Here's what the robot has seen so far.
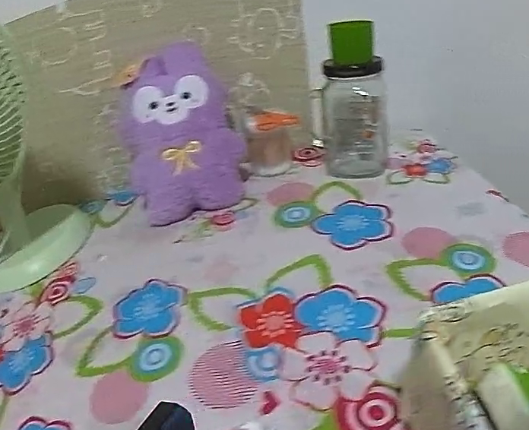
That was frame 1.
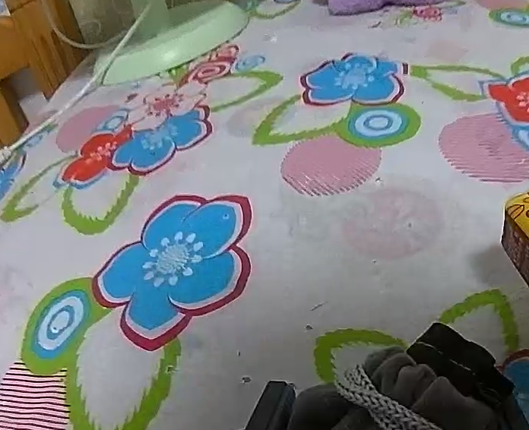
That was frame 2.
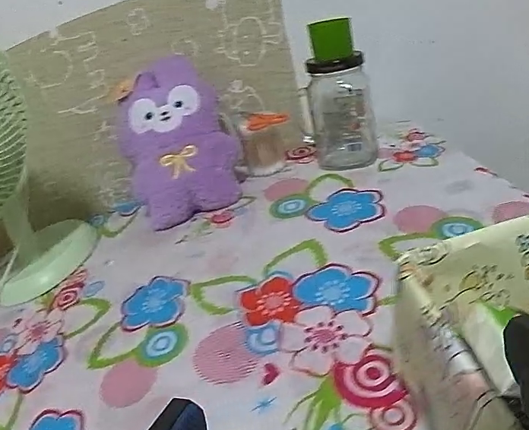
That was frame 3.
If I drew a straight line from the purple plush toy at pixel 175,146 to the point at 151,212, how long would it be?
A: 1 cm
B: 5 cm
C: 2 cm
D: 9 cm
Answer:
D: 9 cm
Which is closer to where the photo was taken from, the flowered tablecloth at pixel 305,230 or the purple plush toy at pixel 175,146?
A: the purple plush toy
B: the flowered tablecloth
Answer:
B: the flowered tablecloth
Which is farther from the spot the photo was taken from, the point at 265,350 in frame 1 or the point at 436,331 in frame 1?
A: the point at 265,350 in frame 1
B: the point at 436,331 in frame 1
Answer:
A: the point at 265,350 in frame 1
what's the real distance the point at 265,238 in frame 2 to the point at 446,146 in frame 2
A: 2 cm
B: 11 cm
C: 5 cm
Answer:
B: 11 cm
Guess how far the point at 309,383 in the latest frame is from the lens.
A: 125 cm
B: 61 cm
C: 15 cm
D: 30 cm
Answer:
D: 30 cm
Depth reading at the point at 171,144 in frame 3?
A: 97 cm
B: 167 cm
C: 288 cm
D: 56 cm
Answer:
D: 56 cm
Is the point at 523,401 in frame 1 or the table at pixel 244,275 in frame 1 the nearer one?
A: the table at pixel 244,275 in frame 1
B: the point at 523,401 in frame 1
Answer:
B: the point at 523,401 in frame 1
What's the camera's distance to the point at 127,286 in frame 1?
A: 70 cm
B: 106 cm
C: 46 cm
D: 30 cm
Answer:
C: 46 cm
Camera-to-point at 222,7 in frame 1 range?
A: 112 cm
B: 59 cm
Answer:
B: 59 cm
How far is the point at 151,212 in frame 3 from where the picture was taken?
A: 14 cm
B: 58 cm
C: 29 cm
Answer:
B: 58 cm
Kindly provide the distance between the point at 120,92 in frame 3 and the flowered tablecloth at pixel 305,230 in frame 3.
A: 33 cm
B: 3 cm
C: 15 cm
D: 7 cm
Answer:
A: 33 cm
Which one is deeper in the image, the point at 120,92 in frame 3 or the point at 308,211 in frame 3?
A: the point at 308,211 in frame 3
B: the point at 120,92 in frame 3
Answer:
B: the point at 120,92 in frame 3
